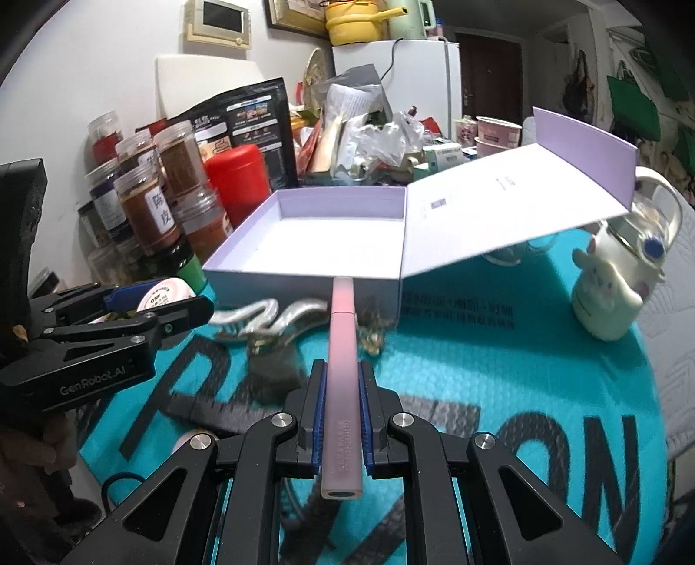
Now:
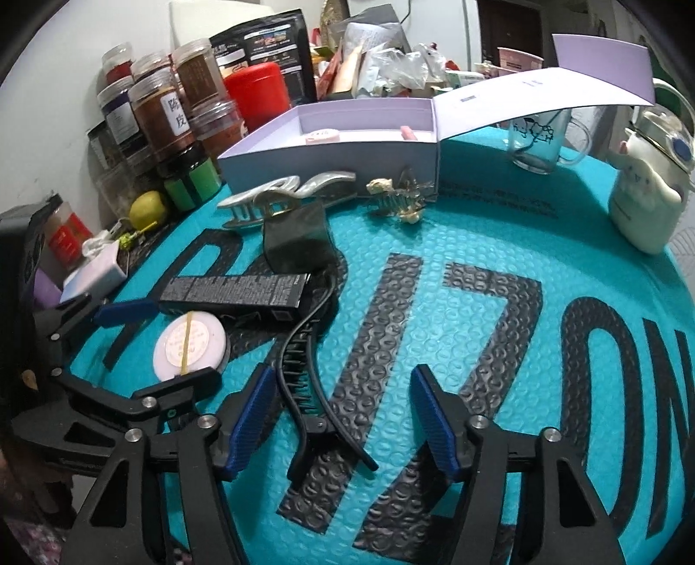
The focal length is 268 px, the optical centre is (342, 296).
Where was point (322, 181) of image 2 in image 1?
[297, 311]
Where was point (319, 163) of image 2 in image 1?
[295, 288]
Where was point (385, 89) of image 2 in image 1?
[362, 168]
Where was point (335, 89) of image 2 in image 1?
[315, 167]
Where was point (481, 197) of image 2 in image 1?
[442, 313]
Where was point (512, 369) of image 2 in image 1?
hidden
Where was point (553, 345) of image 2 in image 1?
hidden
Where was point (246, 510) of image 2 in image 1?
out of view
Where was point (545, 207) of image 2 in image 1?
[504, 315]
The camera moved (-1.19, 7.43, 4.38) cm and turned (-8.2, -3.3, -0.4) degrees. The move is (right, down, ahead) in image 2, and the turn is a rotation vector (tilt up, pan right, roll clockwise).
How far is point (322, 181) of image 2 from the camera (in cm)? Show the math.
Match in image 1: (297, 311)
Lens distortion: too large to triangulate
Estimated depth ≈ 20.4 cm
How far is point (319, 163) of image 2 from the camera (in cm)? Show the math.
Match in image 1: (295, 288)
Lens distortion: too large to triangulate
Estimated depth ≈ 21.8 cm
